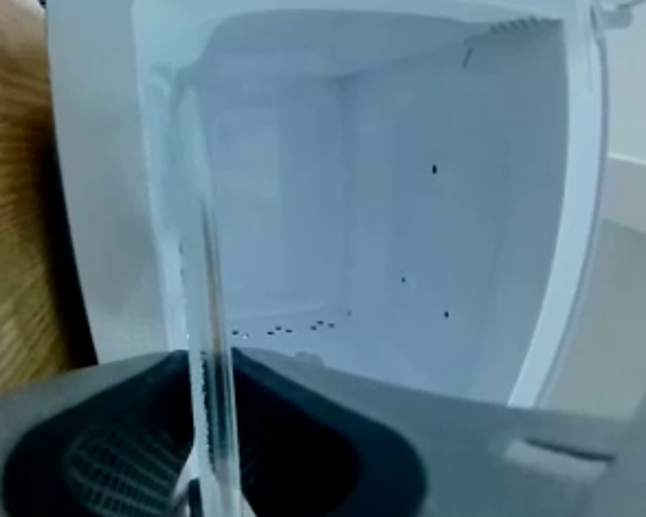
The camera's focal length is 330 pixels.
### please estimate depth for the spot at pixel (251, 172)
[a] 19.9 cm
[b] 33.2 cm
[b]

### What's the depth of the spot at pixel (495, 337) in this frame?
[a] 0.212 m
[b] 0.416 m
[a]

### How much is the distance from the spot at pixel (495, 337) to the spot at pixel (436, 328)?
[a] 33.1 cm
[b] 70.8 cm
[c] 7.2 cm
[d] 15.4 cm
[c]

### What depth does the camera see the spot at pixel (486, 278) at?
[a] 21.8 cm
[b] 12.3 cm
[a]

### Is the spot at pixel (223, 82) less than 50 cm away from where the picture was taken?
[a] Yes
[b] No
[a]

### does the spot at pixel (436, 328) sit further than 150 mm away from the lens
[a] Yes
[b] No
[a]

